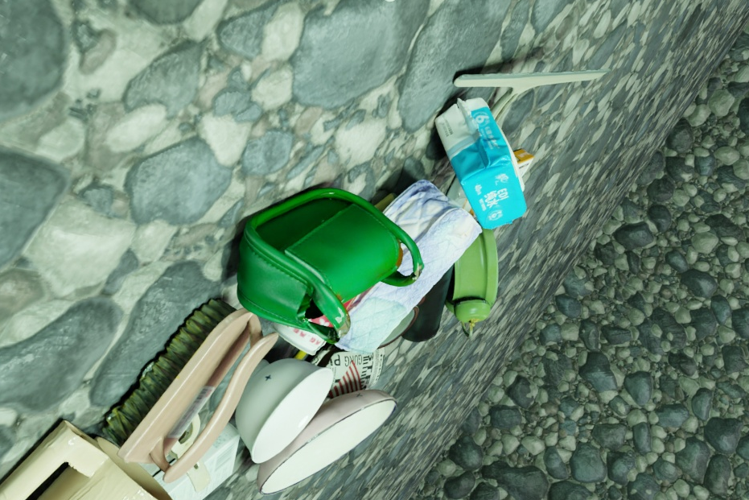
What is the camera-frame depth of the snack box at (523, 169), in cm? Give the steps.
Edge pixels: (462, 206), (533, 154)
True size across the view ≈ 12.6 cm
Apparent size = √((533 − 462)² + (206 − 154)²) = 88 px
Focal length ≈ 740 px
Depth = focal length × true size ÷ apparent size = 740 × 12.6 ÷ 88 = 106.0 cm
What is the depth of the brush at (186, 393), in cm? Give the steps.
Edge pixels: (255, 315), (137, 464)
True size across the view ≈ 15.1 cm
Apparent size = √((255 − 137)² + (464 − 315)²) = 190 px
Depth = focal length × true size ÷ apparent size = 740 × 15.1 ÷ 190 = 58.8 cm
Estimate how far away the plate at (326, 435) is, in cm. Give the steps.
Edge pixels: (259, 491), (383, 391)
True size across the view ≈ 19.1 cm
Apparent size = √((383 − 259)² + (491 − 391)²) = 159 px
Depth = focal length × true size ÷ apparent size = 740 × 19.1 ÷ 159 = 88.9 cm
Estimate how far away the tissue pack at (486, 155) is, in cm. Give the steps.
Edge pixels: (458, 99), (509, 223)
True size across the view ≈ 14.2 cm
Apparent size = √((509 − 458)² + (223 − 99)²) = 134 px
Depth = focal length × true size ÷ apparent size = 740 × 14.2 ÷ 134 = 78.4 cm
